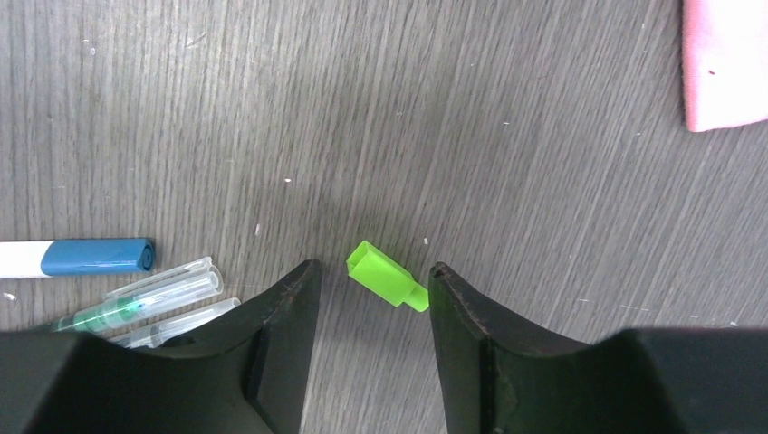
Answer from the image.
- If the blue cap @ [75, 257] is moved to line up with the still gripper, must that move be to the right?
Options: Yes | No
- Yes
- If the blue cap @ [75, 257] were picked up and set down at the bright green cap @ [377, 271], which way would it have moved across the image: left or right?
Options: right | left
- right
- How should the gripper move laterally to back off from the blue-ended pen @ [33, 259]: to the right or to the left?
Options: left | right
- right
